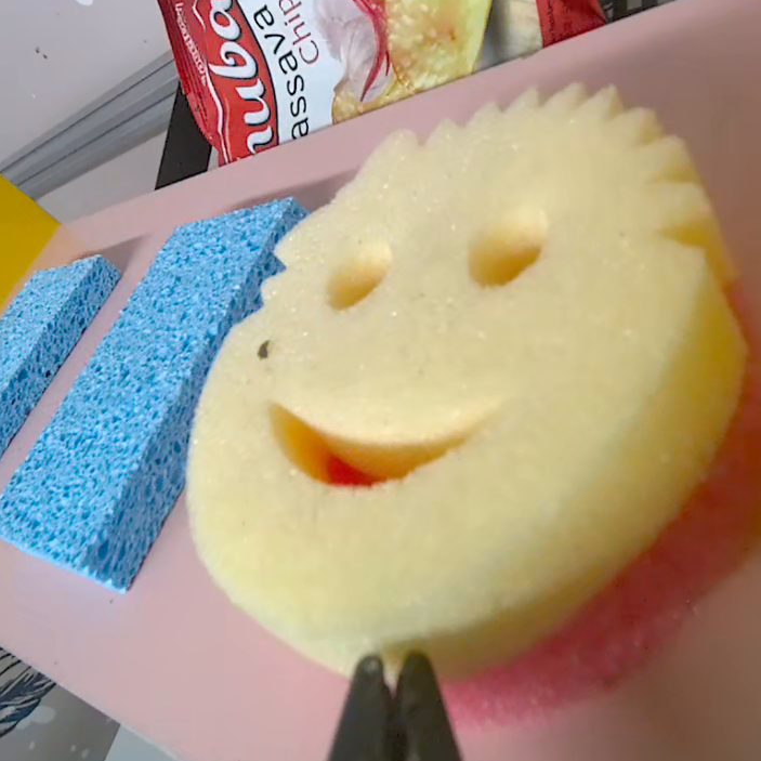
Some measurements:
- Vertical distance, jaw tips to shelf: 1.2 inches.
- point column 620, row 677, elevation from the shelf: 0.0 inches.
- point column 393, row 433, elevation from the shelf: 1.3 inches.
